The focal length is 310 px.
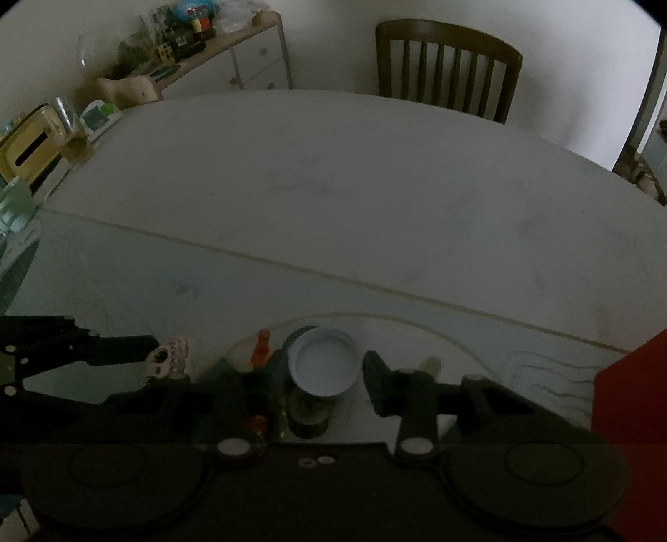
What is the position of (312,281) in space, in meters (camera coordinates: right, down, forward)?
(-0.011, -0.003, 0.232)

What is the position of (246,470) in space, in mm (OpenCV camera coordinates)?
(-14, 33, 48)

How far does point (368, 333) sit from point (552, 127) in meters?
1.104

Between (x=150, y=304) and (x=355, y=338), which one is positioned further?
(x=150, y=304)

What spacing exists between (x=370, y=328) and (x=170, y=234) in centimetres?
20.9

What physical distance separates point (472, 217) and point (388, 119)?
0.180 metres

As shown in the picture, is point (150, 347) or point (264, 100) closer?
point (150, 347)

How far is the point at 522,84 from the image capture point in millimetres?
695

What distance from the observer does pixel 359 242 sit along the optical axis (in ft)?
0.808

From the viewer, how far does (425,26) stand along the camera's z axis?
25.49 inches

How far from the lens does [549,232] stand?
0.237 meters

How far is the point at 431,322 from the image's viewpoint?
8.09 inches

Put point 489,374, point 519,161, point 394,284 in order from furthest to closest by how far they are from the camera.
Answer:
1. point 519,161
2. point 394,284
3. point 489,374

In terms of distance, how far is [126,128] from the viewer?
451 mm

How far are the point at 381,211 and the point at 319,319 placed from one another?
11.3 cm

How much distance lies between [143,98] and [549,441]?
781mm

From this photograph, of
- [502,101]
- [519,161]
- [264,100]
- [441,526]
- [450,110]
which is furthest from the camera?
[502,101]

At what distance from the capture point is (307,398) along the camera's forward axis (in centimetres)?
16.7

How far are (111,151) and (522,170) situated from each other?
61.6 centimetres

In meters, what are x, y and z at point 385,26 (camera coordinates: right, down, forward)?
(0.178, -0.779, 0.682)

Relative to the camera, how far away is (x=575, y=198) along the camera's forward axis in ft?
0.843

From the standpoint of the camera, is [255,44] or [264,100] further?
[255,44]

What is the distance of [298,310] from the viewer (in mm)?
220
